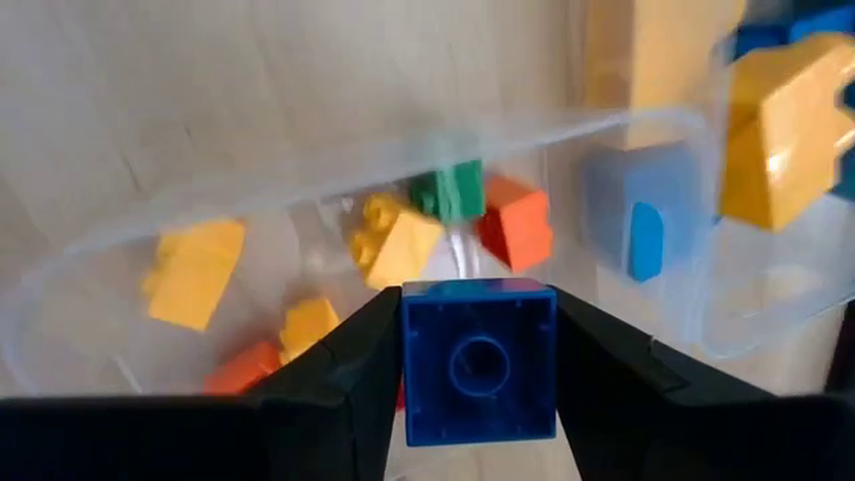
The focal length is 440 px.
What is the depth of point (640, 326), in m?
0.285
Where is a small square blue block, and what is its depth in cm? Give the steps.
Position in the image: (476, 321)
Opposite edges: (404, 365), (553, 357)
Apparent size = sqrt((553 - 404)^2 + (365 - 357)^2) = 149 px
Actual size ≈ 3.0 cm
Depth = focal length * actual size / apparent size = 440 * 3.0 / 149 = 8.9 cm
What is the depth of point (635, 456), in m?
0.066
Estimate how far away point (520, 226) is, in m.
0.182
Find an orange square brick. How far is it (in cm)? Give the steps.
Position in the image: (515, 231)
Opposite edges: (506, 265), (527, 185)
Apparent size = sqrt((527 - 506)^2 + (265 - 185)^2) = 83 px
Actual size ≈ 3.5 cm
Depth = focal length * actual size / apparent size = 440 * 3.5 / 83 = 18.6 cm
